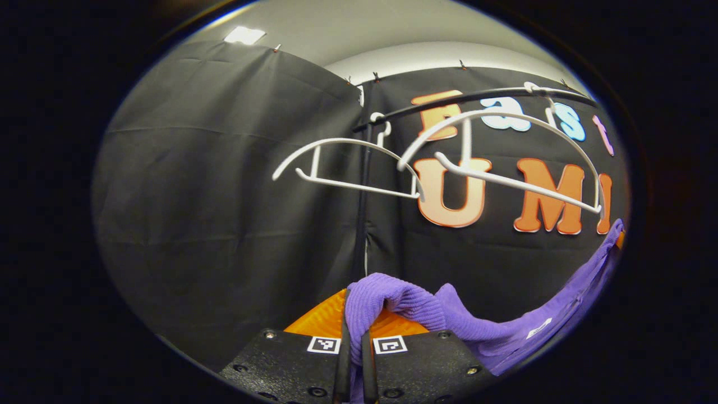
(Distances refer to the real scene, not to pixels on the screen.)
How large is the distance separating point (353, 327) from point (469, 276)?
712 mm

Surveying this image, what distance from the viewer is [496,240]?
519mm

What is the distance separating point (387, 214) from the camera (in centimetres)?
81.5

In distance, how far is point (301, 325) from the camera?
0.07 m

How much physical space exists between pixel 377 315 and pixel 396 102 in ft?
3.36

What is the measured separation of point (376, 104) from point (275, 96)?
1.903ft

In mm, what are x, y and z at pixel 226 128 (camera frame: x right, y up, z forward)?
(-428, 285, 415)

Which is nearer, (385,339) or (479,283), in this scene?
(385,339)

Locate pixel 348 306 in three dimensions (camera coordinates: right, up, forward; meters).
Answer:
(-0.006, -0.068, 0.092)

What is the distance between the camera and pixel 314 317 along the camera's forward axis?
84 millimetres

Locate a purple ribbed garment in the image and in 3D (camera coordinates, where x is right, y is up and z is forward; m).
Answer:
[409,306], at (0.032, -0.070, 0.091)

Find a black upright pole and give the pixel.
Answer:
[363, 207]

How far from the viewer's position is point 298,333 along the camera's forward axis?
6.6 centimetres

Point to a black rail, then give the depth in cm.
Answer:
(476, 96), 18.7 cm

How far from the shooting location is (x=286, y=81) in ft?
1.86

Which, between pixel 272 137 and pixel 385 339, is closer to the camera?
pixel 385 339

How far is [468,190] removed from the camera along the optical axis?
0.61 m

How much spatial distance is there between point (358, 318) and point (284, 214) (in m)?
0.57

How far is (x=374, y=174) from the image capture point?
83.8cm

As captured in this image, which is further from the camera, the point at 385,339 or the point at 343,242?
the point at 343,242
